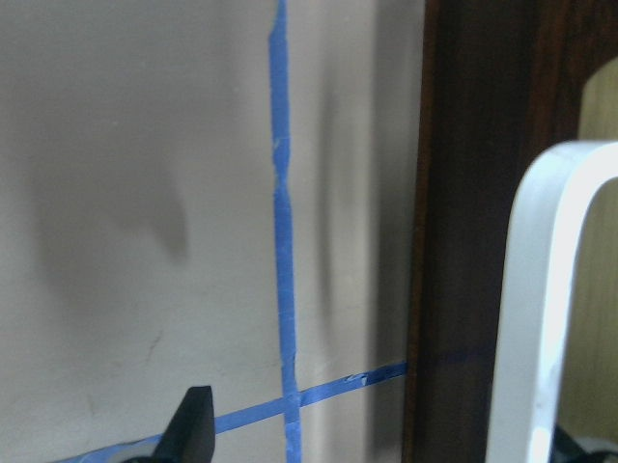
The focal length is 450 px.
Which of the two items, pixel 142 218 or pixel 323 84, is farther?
pixel 323 84

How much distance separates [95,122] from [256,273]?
0.10 meters

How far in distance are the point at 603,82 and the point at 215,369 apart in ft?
0.70

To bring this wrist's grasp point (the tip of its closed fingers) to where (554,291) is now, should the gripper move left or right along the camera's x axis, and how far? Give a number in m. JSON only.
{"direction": "right", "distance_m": 0.064}

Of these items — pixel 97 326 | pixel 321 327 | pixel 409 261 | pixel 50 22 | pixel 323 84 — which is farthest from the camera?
pixel 409 261

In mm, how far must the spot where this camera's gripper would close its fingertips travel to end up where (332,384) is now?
116

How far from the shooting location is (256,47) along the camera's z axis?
0.21 metres

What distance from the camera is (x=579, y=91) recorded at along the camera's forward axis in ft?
0.56

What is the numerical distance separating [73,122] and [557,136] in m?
0.20

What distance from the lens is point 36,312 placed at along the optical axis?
19.3 centimetres

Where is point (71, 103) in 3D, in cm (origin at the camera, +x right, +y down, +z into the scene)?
(-9.9, -5.4, 18.5)

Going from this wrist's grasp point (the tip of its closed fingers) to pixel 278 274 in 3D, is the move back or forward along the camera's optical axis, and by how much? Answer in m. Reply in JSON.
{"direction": "forward", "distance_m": 0.081}

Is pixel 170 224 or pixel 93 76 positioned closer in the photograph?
pixel 93 76

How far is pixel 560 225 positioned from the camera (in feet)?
0.46

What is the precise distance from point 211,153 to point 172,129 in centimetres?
2.1

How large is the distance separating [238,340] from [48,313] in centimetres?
9.0

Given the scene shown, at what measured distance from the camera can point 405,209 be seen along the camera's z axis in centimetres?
27.0

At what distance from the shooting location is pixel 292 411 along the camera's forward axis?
0.26 meters

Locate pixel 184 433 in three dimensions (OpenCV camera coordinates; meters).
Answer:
(-0.033, 0.052, 0.116)

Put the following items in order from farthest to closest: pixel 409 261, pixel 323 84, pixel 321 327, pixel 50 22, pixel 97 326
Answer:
pixel 409 261 → pixel 321 327 → pixel 323 84 → pixel 97 326 → pixel 50 22

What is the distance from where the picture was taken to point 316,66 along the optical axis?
0.749 ft

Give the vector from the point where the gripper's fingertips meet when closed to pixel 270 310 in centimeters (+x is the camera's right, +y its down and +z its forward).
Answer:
(-3.5, -1.6, 8.3)

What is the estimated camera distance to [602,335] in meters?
0.16

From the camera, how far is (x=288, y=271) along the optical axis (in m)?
0.24

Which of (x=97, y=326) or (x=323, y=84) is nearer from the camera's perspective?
(x=97, y=326)

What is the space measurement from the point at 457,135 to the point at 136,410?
0.700 ft

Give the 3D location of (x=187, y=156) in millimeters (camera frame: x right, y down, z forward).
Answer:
(-58, -36, 209)
